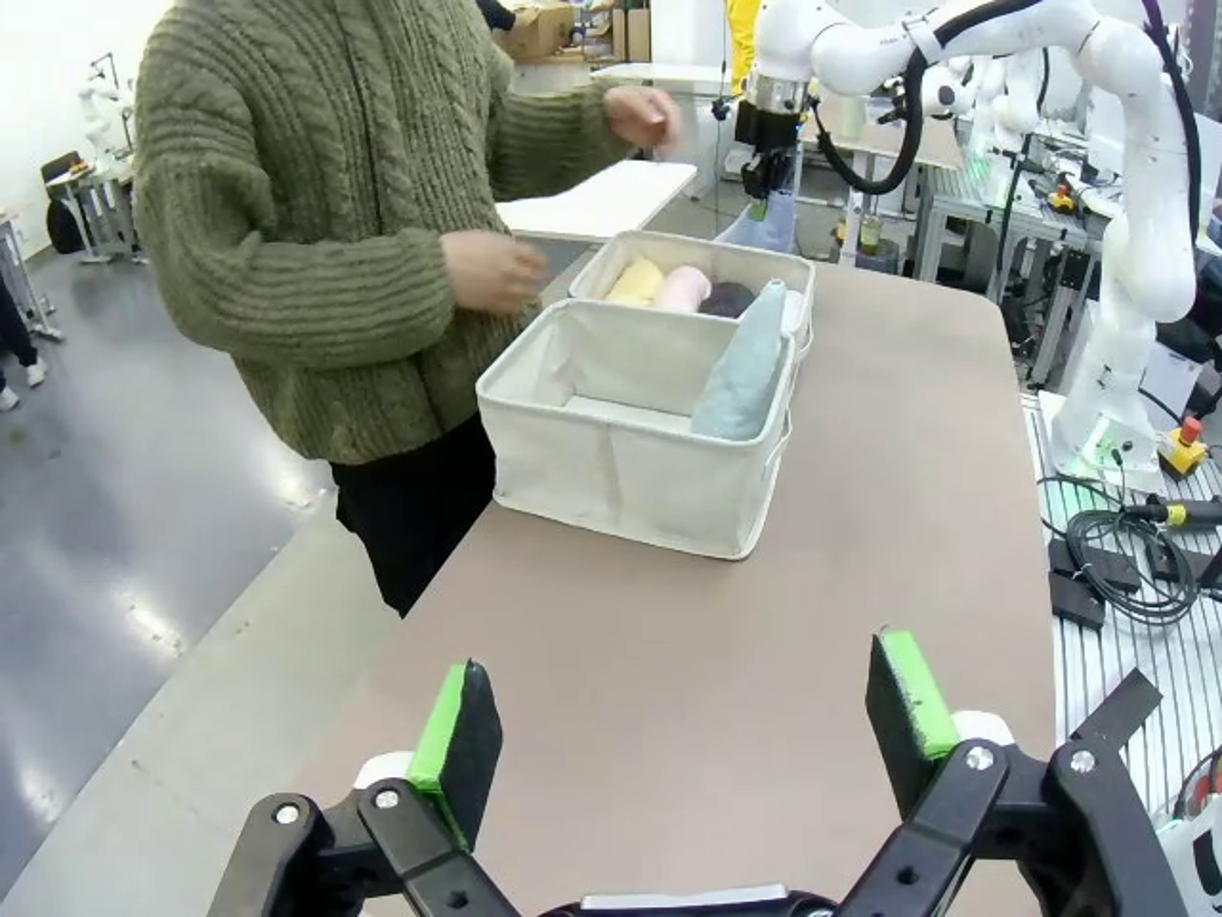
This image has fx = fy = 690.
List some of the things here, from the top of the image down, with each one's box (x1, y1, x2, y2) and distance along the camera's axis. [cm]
- cardboard box: [611, 10, 651, 63], 349.8 cm
- white fabric storage basket: [569, 231, 815, 361], 91.7 cm
- pink rolled cloth: [653, 266, 712, 313], 91.7 cm
- white fabric storage basket: [477, 300, 796, 560], 60.7 cm

